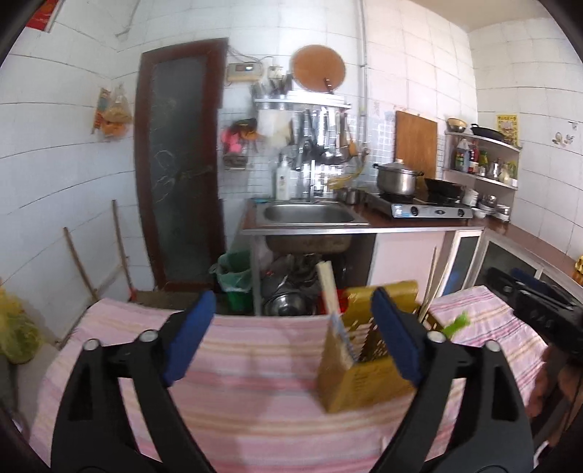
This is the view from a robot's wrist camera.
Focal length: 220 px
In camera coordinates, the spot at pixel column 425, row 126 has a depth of 1.40 metres.
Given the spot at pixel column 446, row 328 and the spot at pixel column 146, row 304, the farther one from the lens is the spot at pixel column 146, row 304.
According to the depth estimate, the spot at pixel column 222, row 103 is 1.21 metres from the camera.
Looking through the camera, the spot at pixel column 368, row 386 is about 0.21 metres away.
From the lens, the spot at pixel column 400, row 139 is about 1.41 metres away.
